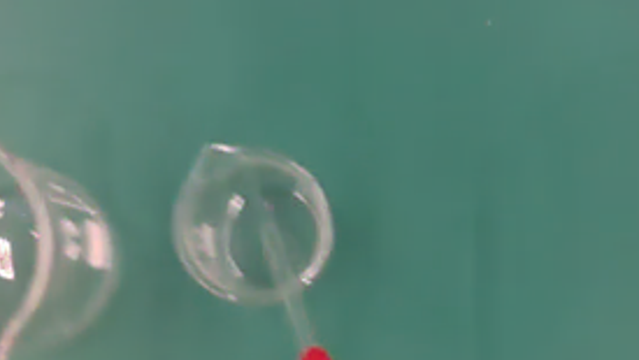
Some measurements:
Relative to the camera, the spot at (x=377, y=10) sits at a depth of 478 mm.
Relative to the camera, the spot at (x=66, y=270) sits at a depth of 473 mm.
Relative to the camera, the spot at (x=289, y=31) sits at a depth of 480 mm.
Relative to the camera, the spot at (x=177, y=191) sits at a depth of 476 mm.
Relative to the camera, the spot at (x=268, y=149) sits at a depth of 475 mm.
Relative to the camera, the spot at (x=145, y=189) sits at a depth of 477 mm.
